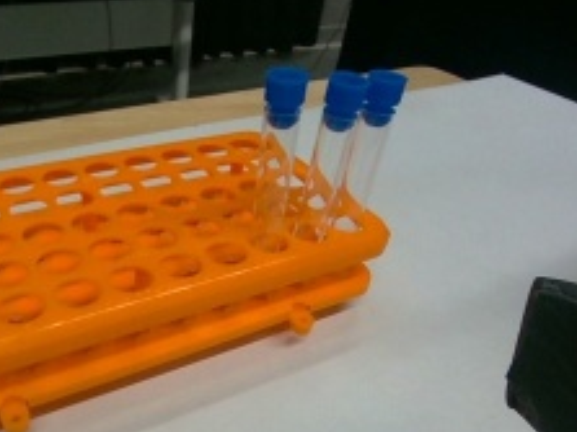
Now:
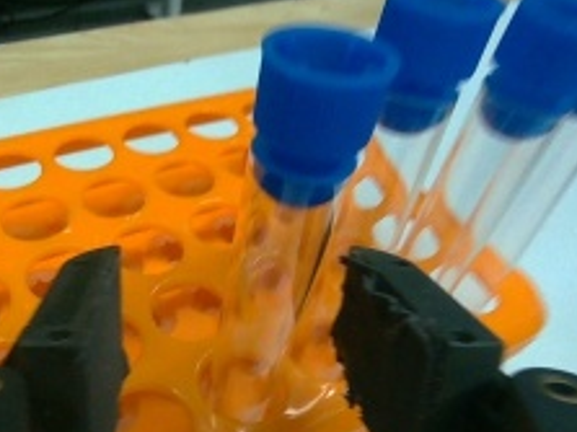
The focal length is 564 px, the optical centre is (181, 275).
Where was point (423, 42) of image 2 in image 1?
[286, 89]
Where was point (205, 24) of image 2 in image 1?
[210, 103]
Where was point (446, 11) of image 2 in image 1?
[292, 78]
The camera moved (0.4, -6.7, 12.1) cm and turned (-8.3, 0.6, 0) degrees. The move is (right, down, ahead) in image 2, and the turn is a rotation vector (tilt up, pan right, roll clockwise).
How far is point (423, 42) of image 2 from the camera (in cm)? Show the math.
Same point in image 1: (286, 89)
Lens distortion: small
Corrected for the turn = (286, 89) rotated by (8.3, -0.6, 0) degrees = (286, -6)
Disparity in x = 286 - 423 = -137 px
Pixels from centre = 286 - 181 = 105 px
Depth = (focal length × move right - pixels from centre × move ahead) / disparity = (564 × 0.4 - 105 × 12.1) / (-137) = (225.6 - 1270.5) / (-137) = -1044.9 / (-137) = 7.6 cm
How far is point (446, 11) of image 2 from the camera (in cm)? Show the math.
Same point in image 1: (292, 78)
Lens distortion: small
Corrected for the turn = (292, 78) rotated by (8.3, -0.6, 0) degrees = (293, -19)
Disparity in x = 293 - 446 = -153 px
Pixels from centre = 293 - 181 = 112 px
Depth = (focal length × move right - pixels from centre × move ahead) / disparity = (564 × 0.4 - 112 × 12.1) / (-153) = (225.6 - 1355.2) / (-153) = -1129.6 / (-153) = 7.4 cm
